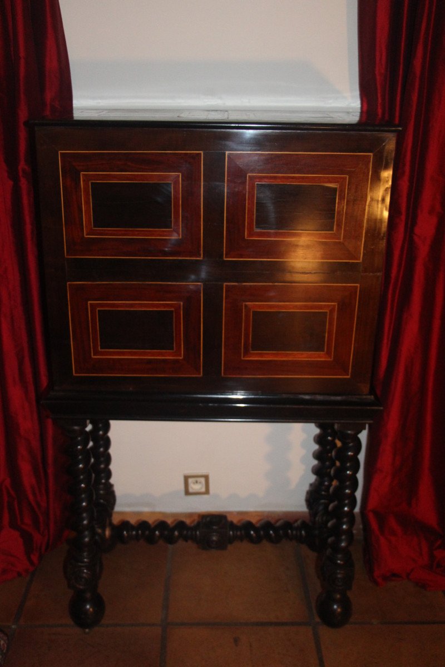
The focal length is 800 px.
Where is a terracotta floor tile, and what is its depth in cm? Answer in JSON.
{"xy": [115, 586], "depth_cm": 237.0}
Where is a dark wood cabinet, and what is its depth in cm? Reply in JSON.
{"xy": [214, 304], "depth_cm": 189.3}
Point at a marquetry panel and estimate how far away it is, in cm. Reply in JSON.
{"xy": [295, 205], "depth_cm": 184.7}
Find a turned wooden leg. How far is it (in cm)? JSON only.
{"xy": [84, 531], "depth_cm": 215.9}
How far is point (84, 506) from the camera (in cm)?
213.8
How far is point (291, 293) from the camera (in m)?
1.889
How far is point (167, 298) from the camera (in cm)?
189.7
